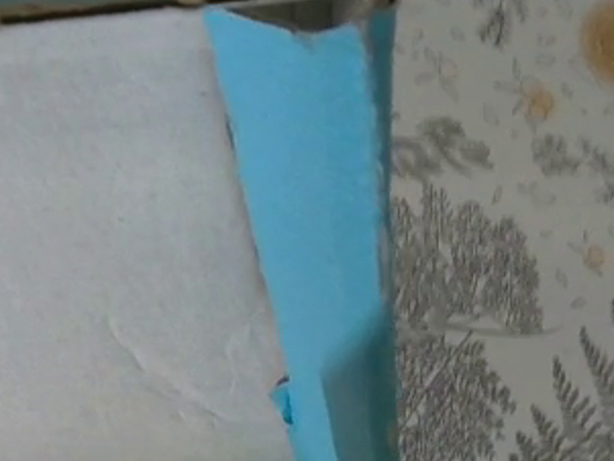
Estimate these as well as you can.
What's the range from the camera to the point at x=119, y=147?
11.9 cm
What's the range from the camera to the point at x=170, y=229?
12.1 cm
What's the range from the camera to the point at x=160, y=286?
12.2 cm
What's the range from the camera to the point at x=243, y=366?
12.4 cm
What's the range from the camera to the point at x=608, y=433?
30.2 cm
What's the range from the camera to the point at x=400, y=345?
28.4 cm
